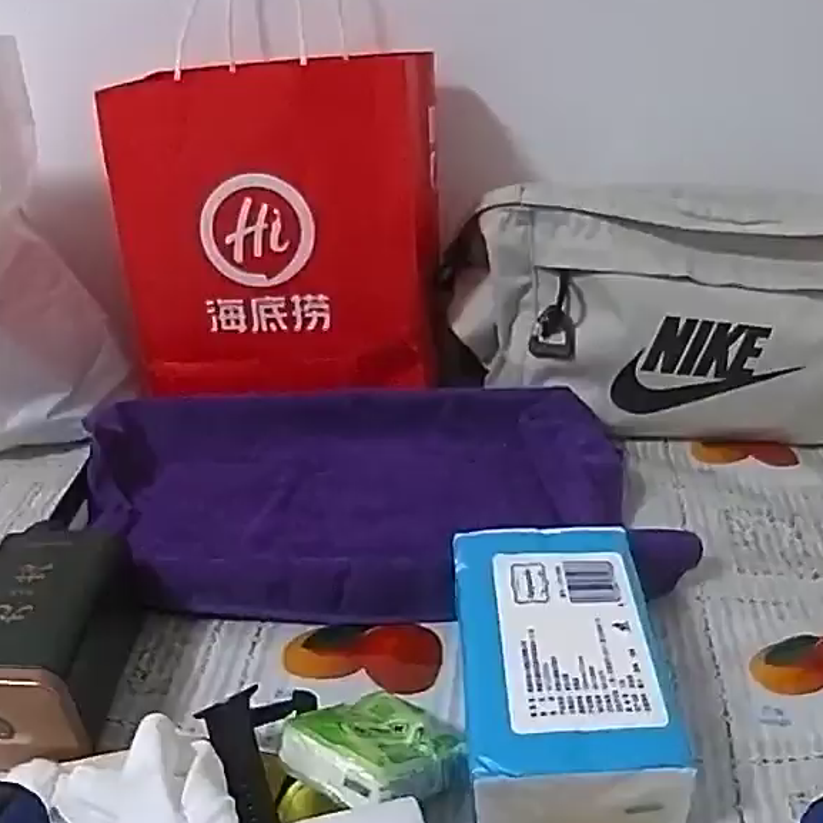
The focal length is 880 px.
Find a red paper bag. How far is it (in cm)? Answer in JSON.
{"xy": [275, 210], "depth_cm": 58.1}
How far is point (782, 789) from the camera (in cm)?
37.2
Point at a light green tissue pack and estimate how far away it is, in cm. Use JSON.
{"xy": [363, 750], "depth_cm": 34.0}
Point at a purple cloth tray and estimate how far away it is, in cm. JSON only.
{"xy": [251, 505], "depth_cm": 57.4}
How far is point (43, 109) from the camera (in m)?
0.650
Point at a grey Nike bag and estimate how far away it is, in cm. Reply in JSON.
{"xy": [695, 313], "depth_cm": 58.4}
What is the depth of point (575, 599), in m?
0.397
